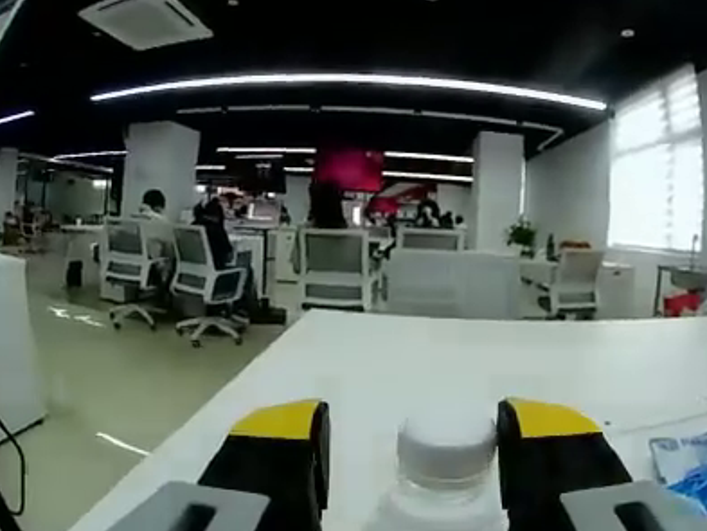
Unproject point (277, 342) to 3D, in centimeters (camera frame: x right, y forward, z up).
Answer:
(-15.6, 75.7, -15.7)

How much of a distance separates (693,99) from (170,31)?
198.85 inches

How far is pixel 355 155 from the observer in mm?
3357

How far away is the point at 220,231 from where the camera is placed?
3.045 m

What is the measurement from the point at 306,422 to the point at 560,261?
10.611 ft

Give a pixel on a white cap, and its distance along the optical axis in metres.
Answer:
(447, 449), 0.104 metres

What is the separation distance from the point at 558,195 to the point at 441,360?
568.7 centimetres

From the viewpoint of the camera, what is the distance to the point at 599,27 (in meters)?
2.232

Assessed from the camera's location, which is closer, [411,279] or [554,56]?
[411,279]

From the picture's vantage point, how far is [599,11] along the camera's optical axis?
201.9 cm

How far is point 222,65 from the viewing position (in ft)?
12.269

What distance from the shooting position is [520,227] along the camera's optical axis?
344.5 cm

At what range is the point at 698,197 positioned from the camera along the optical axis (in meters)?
2.243

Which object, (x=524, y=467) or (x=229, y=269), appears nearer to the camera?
(x=524, y=467)

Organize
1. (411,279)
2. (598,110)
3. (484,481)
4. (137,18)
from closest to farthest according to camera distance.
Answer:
(484,481) < (411,279) < (137,18) < (598,110)

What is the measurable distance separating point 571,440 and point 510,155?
562.8 centimetres

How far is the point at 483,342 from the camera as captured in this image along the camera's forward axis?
80.2cm

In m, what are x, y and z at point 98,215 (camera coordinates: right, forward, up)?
(-3.785, 4.626, 0.598)
